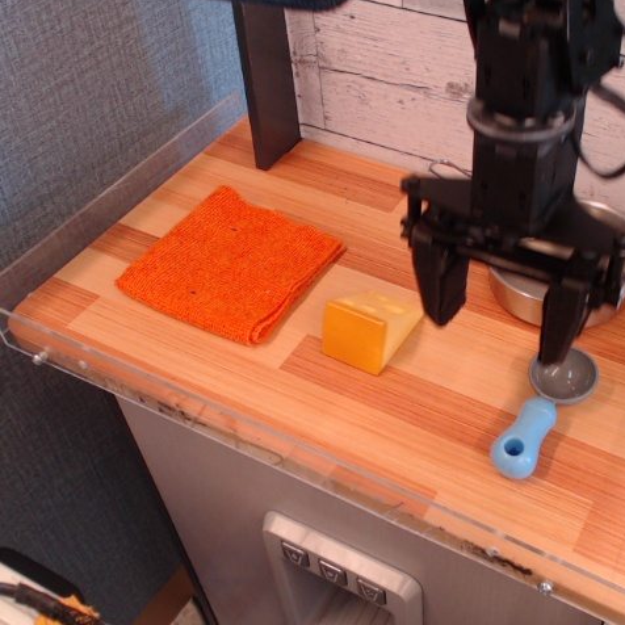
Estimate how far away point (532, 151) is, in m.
0.291
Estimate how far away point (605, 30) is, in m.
0.275
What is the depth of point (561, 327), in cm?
33.0
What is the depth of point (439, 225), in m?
0.342
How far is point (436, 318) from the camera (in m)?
0.366
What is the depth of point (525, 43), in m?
0.267
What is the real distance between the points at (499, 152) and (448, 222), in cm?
5.6
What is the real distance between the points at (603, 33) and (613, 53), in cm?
1.5
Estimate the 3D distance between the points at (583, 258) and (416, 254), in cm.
7.2
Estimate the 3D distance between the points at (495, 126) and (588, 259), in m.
0.069
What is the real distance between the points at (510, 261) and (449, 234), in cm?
2.9
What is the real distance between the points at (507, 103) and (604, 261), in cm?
8.1
